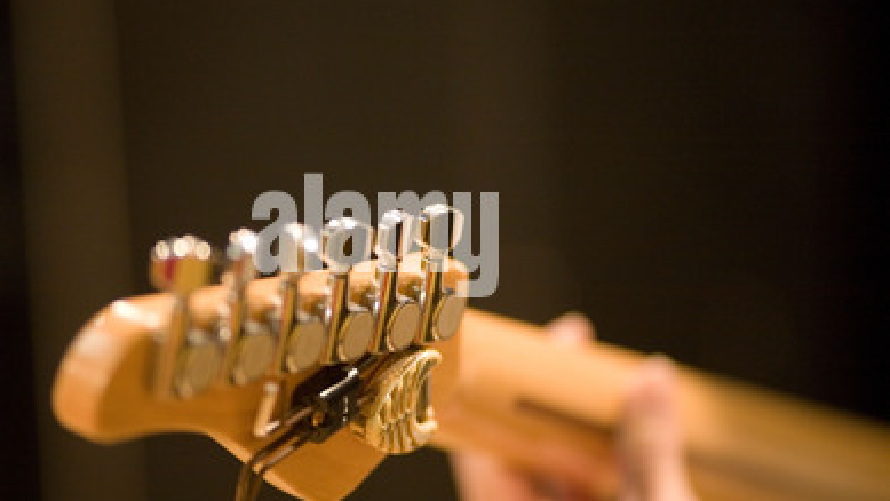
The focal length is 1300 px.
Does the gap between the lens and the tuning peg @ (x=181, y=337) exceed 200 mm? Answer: Yes.
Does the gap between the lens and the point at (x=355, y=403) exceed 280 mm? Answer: Yes.
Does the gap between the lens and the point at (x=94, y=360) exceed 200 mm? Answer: Yes.
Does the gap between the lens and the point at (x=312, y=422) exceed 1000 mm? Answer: No.
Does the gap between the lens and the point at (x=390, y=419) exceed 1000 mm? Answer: No.
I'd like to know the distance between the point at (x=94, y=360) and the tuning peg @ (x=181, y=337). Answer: Around 2.5 cm.
